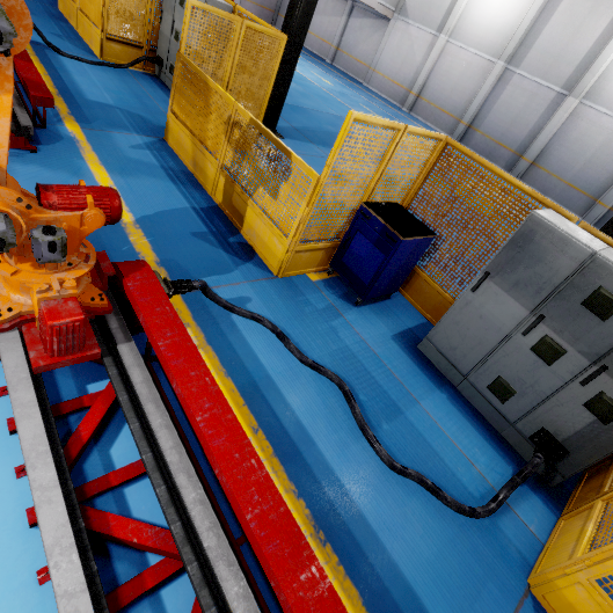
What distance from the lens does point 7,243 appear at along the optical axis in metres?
2.35

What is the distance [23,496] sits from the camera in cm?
238

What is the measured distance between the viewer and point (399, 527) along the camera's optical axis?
10.4 feet

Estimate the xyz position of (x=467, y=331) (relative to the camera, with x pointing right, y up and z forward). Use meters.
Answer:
(1.94, -0.30, 4.50)

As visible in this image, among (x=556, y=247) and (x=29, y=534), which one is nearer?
(x=29, y=534)

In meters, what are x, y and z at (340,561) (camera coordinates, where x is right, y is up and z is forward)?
(0.25, -1.87, 2.82)

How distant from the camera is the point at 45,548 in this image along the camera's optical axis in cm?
196

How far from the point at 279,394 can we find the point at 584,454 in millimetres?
3151

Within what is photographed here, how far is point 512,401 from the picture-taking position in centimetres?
426

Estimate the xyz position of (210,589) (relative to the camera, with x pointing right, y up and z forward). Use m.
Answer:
(-0.55, -1.61, 2.20)

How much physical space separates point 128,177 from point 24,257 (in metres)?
3.18

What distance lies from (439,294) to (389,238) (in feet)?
4.89

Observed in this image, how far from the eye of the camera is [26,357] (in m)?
2.72

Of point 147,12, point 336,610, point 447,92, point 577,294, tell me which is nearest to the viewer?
point 336,610

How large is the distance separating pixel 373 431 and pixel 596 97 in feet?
65.3

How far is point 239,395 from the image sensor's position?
3.49 m

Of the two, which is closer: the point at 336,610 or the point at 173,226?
the point at 336,610

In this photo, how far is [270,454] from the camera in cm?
320

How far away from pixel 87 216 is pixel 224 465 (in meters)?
2.05

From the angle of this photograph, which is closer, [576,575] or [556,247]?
[576,575]

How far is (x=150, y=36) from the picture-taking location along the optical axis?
8832 mm

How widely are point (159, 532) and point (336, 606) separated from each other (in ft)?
3.73

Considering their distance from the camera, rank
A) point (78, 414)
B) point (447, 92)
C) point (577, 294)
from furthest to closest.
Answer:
1. point (447, 92)
2. point (577, 294)
3. point (78, 414)
